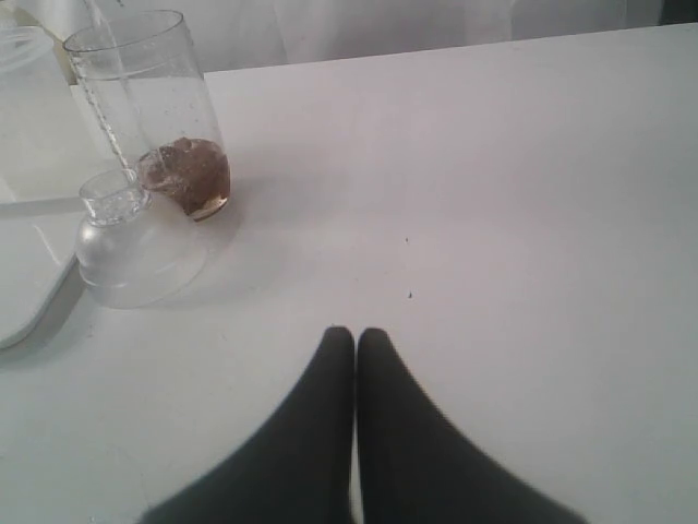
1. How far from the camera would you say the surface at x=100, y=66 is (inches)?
14.4 inches
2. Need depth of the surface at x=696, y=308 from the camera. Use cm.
30.9 centimetres
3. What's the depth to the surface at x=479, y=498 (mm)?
61 millimetres
